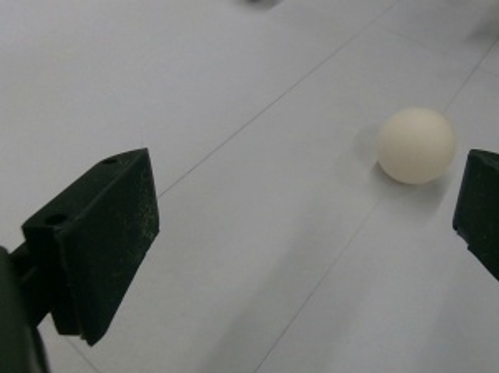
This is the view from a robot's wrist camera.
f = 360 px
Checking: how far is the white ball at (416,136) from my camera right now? 17.5 cm.
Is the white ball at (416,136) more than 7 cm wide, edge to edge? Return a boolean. False
